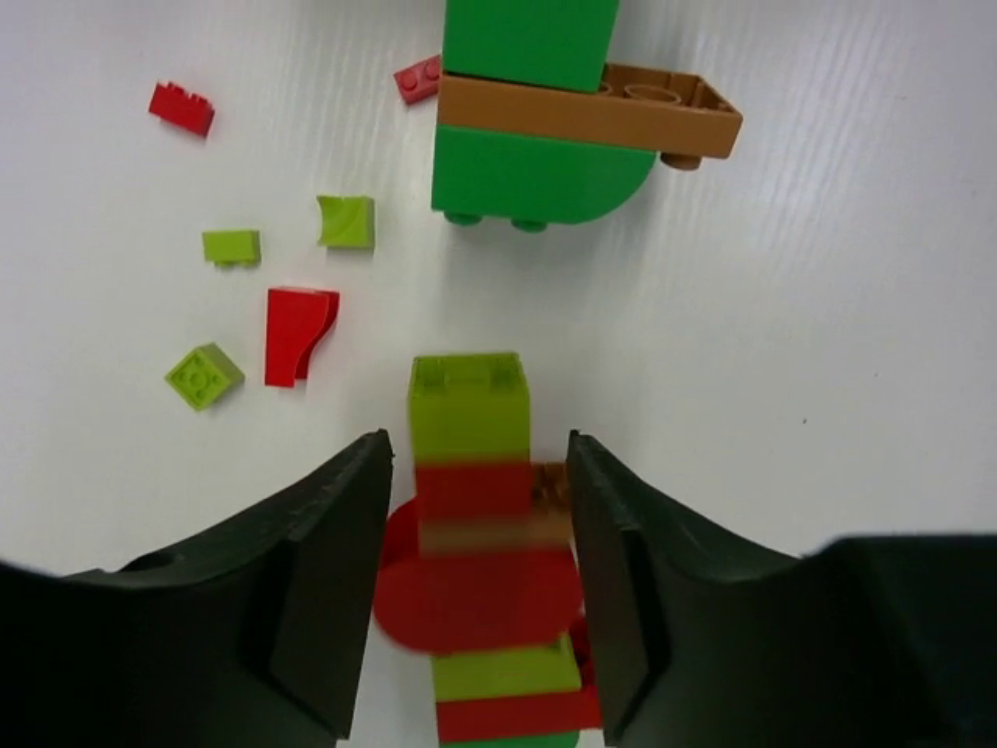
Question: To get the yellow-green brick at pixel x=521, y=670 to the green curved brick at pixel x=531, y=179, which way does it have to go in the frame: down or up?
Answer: up

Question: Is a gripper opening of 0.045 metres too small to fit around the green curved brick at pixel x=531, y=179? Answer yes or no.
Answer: no

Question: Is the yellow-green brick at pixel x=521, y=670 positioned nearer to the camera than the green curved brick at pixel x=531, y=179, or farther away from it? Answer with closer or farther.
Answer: farther

